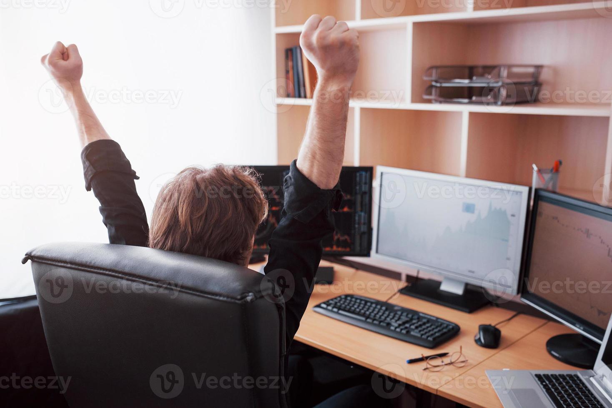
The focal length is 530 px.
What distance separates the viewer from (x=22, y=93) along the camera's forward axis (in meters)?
1.80

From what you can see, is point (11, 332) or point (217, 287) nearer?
point (217, 287)

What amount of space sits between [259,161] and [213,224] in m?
1.75

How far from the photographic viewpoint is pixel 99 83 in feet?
6.56

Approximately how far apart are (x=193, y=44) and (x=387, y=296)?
4.46 feet

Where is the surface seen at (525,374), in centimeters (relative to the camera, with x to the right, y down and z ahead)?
(60, 47, 144)

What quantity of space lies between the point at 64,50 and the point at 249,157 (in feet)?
4.51

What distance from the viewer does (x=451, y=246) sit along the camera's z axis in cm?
195

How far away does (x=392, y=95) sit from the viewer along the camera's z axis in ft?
8.30

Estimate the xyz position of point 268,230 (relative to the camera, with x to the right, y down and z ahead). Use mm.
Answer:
(-153, 109, 2164)

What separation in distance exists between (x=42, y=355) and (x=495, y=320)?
1518 millimetres

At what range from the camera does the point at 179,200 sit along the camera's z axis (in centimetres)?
97

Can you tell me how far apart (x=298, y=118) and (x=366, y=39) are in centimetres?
51

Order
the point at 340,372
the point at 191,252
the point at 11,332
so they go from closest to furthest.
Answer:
1. the point at 191,252
2. the point at 11,332
3. the point at 340,372

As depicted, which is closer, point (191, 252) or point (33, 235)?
point (191, 252)

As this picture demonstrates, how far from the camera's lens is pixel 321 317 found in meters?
1.86

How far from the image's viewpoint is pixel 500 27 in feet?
6.93

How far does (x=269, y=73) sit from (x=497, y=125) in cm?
114

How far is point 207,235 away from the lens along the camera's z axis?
3.10ft

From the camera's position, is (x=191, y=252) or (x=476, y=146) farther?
(x=476, y=146)

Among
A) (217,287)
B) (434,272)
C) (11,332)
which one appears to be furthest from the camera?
(434,272)

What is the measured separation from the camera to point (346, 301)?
6.34 feet

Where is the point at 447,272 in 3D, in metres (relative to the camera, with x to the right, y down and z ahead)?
(0.53, 0.26, 1.98)
